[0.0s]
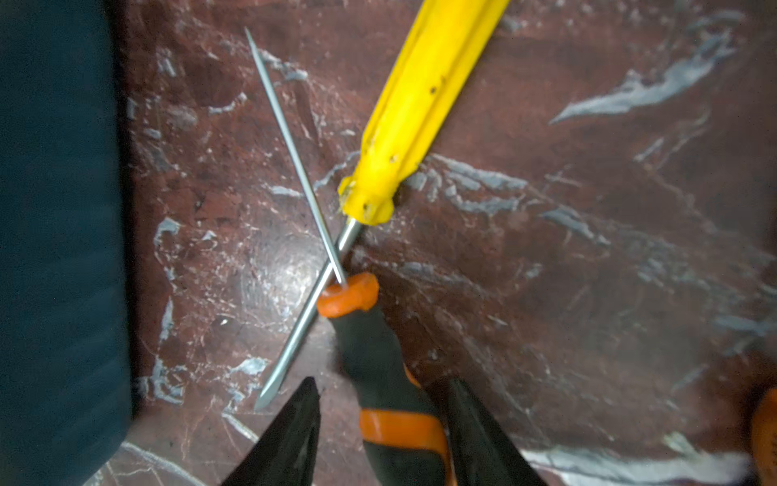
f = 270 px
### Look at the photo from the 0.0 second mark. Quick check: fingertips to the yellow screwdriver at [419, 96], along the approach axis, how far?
11 millimetres

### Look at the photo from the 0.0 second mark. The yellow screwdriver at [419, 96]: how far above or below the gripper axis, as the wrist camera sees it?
87 millimetres up

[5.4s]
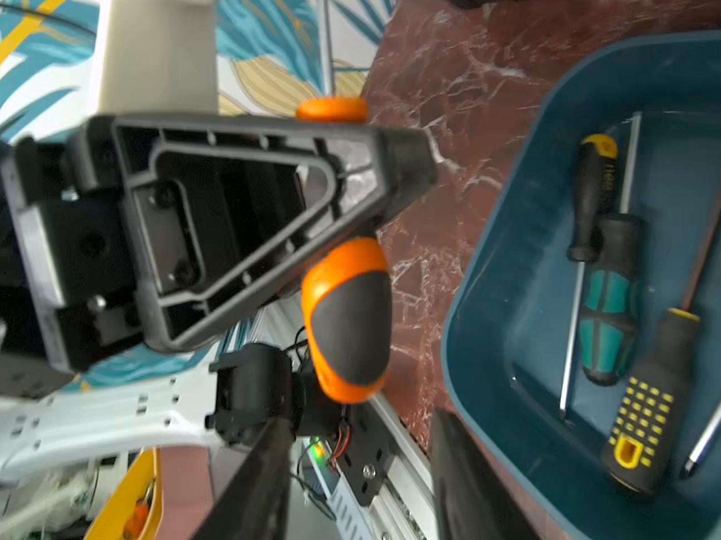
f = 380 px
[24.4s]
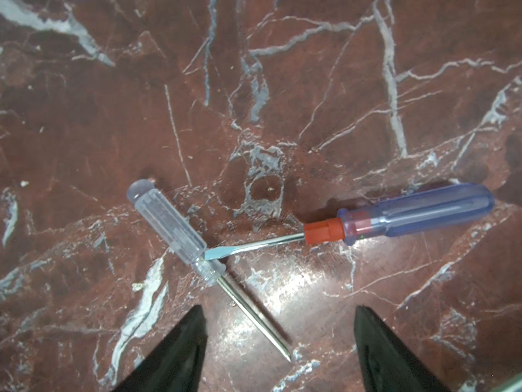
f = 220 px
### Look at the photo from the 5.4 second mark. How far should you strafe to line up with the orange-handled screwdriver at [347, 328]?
3 millimetres to the left

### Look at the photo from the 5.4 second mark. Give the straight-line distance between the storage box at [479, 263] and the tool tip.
200 millimetres

